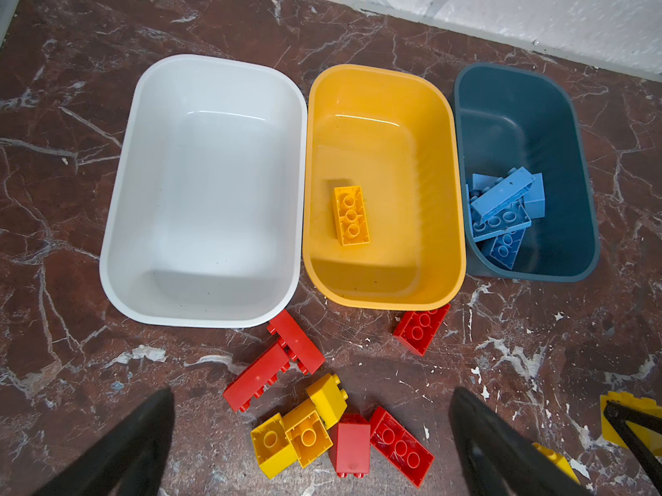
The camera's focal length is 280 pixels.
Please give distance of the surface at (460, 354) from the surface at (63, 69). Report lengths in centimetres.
55.7 centimetres

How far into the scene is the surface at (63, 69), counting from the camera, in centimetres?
30.0 centimetres

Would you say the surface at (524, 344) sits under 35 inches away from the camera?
Yes

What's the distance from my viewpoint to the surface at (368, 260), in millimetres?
332 millimetres

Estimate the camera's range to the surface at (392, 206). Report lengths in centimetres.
35.3 centimetres

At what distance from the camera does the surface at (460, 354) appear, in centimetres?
33.7 centimetres

